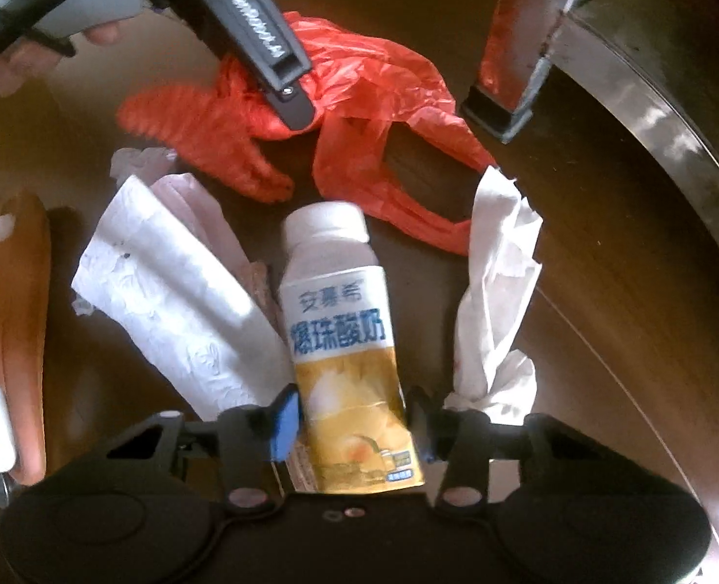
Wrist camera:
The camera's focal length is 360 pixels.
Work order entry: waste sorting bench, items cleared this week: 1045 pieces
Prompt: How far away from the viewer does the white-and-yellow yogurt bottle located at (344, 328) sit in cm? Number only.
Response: 13.0

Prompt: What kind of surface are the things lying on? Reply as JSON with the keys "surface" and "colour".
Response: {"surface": "smooth, shiny surface", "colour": "dark brown"}

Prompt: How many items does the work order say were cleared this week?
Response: 1045 pieces

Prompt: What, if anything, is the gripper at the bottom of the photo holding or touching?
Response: Its jaws are on either side of a bottle with a white cap.

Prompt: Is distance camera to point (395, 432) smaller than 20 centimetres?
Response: yes

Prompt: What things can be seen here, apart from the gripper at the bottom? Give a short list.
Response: Drink bottle, crumpled white tissues, red plastic bag, part of another black gripper, brown-handled object

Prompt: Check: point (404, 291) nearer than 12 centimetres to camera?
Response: no

